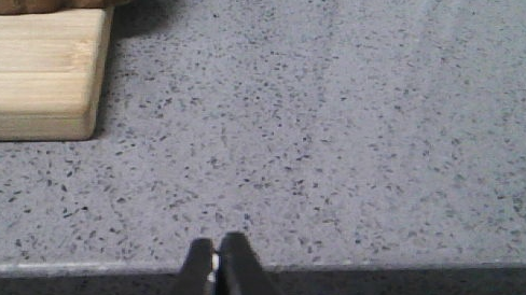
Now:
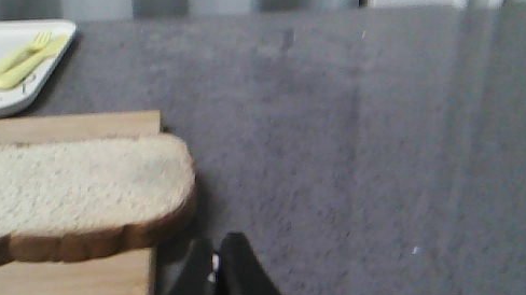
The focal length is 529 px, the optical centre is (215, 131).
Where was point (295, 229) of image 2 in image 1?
[280, 14]
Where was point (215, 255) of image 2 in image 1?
on the gripper
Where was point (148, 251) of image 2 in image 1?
[100, 12]
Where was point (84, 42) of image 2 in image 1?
out of view
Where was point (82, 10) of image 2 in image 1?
out of view
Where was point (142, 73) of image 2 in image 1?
out of view
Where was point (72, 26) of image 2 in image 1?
out of view
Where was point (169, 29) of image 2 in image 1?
out of view
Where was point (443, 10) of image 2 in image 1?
out of view
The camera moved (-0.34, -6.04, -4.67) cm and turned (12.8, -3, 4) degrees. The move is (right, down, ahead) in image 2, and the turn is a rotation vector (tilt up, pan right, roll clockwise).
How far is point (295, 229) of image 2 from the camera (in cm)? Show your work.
Same point in image 1: (280, 14)
Lens distortion: small
Without the rotation = (280, 14) rotated by (-12.8, 3, -4) degrees = (302, 128)
Disparity in y = 128 − 229 = -101 px
Pixels from centre = 128 − 131 = -3 px
Depth = (focal length × move down − pixels from centre × move ahead) / disparity = (529 × (-6.04) − (-3) × (-4.67)) / (-101) = (-3195.16 − 14.01) / (-101) = -3209.17 / (-101) = 31.8 cm
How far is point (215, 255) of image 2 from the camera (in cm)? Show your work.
Same point in image 1: it moves with the camera, so can't triangulate
Depth ≈ 10.2 cm
